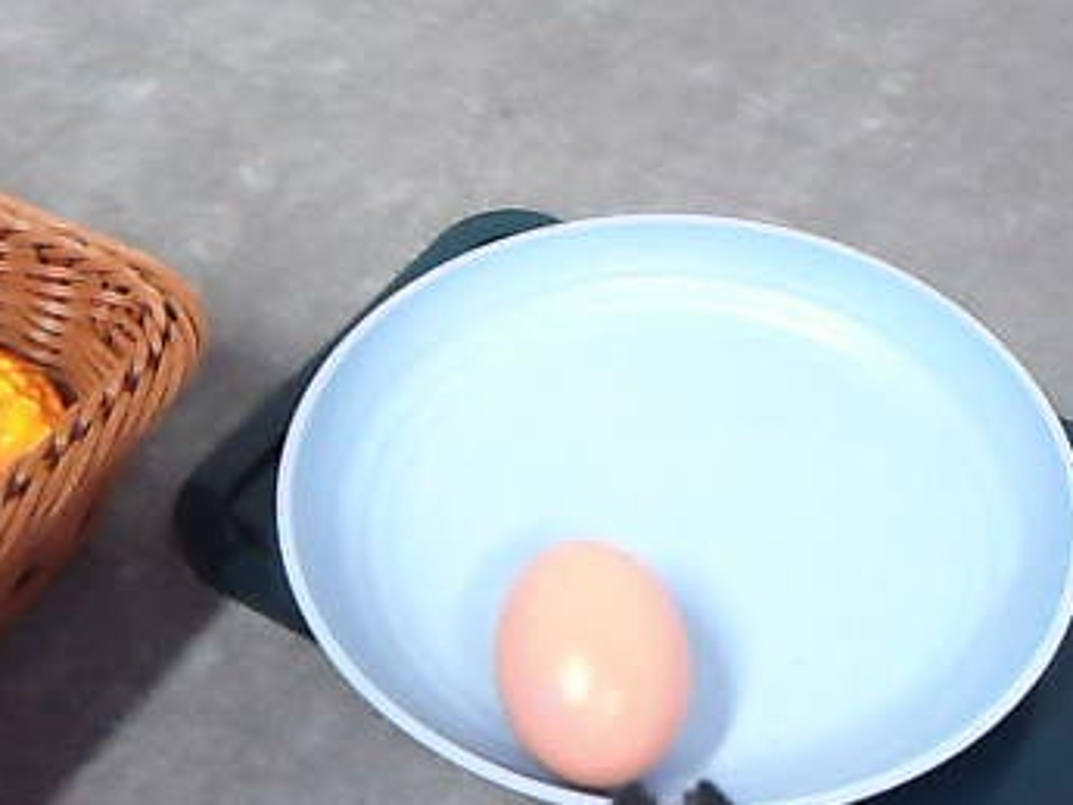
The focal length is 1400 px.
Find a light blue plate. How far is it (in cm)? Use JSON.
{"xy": [738, 399], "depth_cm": 39.8}
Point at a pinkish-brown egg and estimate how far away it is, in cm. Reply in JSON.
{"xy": [592, 654], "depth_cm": 29.7}
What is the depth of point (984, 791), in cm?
32.8
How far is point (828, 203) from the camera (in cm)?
47.5
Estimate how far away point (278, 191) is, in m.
0.468
